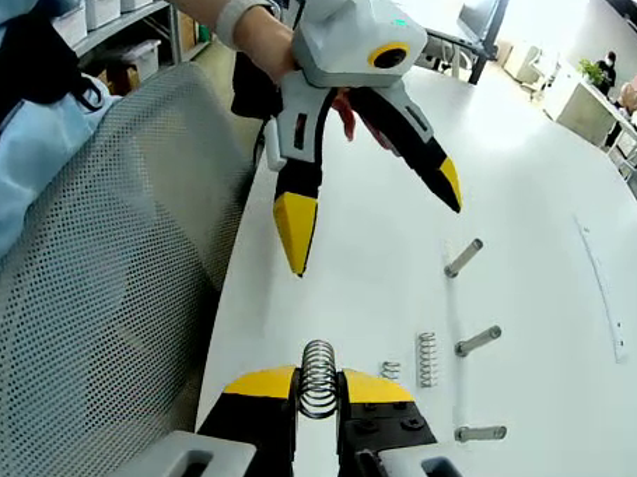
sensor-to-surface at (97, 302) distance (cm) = 17.5
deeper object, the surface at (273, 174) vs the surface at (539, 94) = surface at (539, 94)
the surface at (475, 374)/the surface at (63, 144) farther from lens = surface at (475, 374)
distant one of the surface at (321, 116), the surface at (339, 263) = surface at (339, 263)
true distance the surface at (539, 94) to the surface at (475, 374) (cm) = 444.2
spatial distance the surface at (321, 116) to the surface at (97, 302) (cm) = 21.4
